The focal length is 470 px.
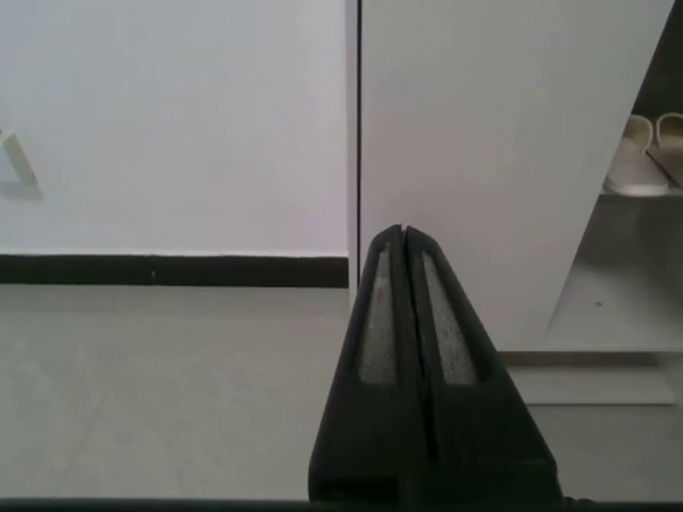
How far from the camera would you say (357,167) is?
0.372 meters

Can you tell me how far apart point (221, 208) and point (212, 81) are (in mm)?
183

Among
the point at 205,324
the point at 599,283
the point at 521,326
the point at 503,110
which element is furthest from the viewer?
the point at 205,324

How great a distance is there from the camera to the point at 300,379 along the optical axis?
2.098 feet

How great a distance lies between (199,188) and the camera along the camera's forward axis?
674 mm

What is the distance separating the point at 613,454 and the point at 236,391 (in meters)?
0.486

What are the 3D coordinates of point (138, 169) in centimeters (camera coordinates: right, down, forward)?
(-28.0, -11.9, 66.1)

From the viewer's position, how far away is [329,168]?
646mm

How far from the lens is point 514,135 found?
0.358 meters

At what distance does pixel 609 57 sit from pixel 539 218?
0.454 ft

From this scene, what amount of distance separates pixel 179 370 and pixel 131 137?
32.2cm

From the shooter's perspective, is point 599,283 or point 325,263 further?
point 325,263

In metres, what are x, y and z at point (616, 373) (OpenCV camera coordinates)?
(0.376, 0.160, 0.612)

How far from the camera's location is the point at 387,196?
39.2cm

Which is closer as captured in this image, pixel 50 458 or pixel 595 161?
pixel 595 161

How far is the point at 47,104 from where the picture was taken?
610 millimetres

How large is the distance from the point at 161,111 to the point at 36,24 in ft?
0.507

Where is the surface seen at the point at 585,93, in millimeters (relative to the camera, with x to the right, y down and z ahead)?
(181, -121, 337)

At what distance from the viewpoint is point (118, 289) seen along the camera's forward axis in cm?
77.8

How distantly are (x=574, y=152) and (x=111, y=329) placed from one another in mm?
668

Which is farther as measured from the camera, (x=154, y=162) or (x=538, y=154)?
(x=154, y=162)

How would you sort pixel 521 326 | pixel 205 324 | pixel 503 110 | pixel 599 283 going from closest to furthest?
pixel 503 110, pixel 521 326, pixel 599 283, pixel 205 324

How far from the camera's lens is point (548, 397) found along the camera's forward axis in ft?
1.949
